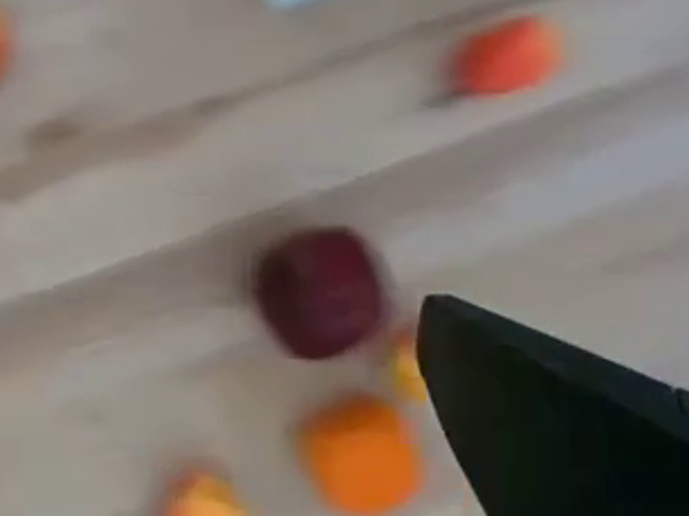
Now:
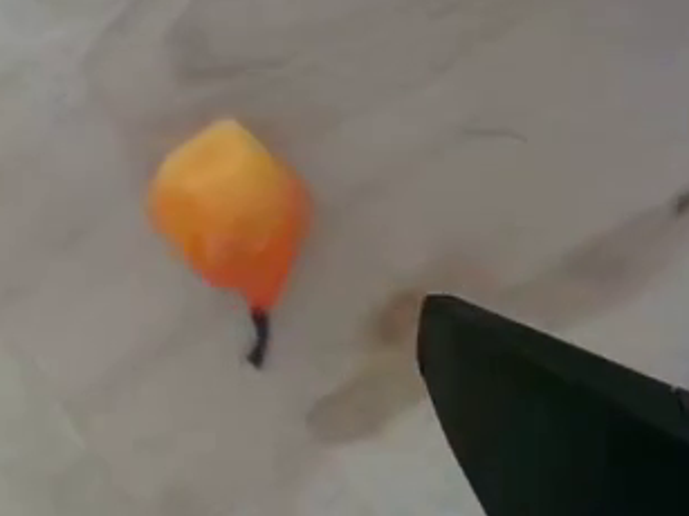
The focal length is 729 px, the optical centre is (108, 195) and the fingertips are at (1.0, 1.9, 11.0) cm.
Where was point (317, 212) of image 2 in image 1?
[15, 60]
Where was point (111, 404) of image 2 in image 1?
out of view
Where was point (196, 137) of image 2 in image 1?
out of view
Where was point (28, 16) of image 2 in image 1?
out of view
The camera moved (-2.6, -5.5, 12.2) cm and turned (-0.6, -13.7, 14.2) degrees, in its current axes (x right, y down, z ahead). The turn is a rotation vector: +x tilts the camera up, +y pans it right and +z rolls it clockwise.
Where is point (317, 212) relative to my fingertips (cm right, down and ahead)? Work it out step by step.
Same point in image 1: (15, 60)
Lens distortion: small
Without the rotation = (15, 60) rotated by (0.6, 13.7, -14.2) degrees = (157, 58)
Shift in x = 157 − 317 = -160 px
Pixels from centre = 157 − 108 = 49 px
Depth = (focal length × move right − pixels from centre × move ahead) / shift = (729 × (-2.6) − 49 × 12.2) / (-160) = (-1895.4 − 597.8) / (-160) = -2493.2 / (-160) = 15.6 cm
Right of the camera = (x − centre x) × depth / focal length = (317 − 108) × 15.6 / 729 = 4.5 cm
Down from the camera = (y − centre y) × depth / focal length = (212 − 195) × 15.6 / 729 = 0.4 cm
Offset = (right, down, depth) − fingertips = (4.5, 0.4, 15.6) − (1.0, 1.9, 11.0) = (3.5, -1.5, 4.6) cm
Between the fingers? no
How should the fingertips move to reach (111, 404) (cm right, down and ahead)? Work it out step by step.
Same point in image 1: out of view, so can't triangulate
Depth ≈ 17.1 cm
Right of the camera = (x − centre x) × depth / focal length = (111 − 108) × 17.1 / 729 = 0.1 cm
Down from the camera = (y − centre y) × depth / focal length = (404 − 195) × 17.1 / 729 = 4.9 cm
Offset = (right, down, depth) − fingertips = (0.1, 4.9, 17.1) − (1.0, 1.9, 11.0) = (-0.9, 3.0, 6.1) cm
Between the fingers? no
